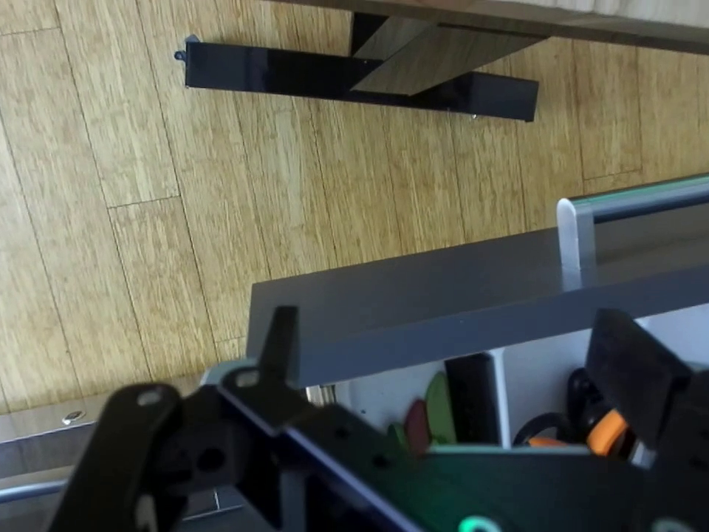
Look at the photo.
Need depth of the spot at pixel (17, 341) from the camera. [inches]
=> Around 37.9 inches.
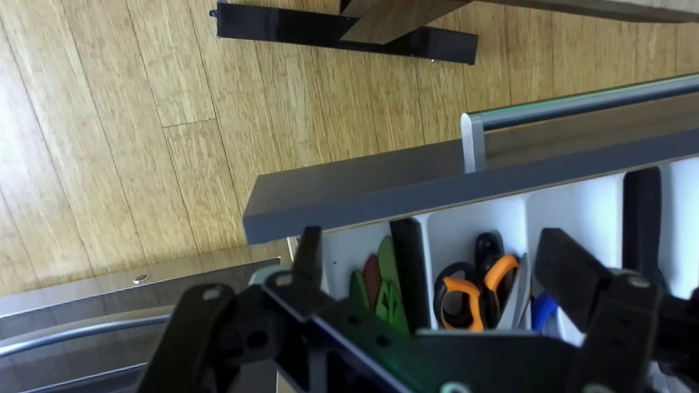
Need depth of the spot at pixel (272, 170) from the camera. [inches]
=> Around 40.6 inches.
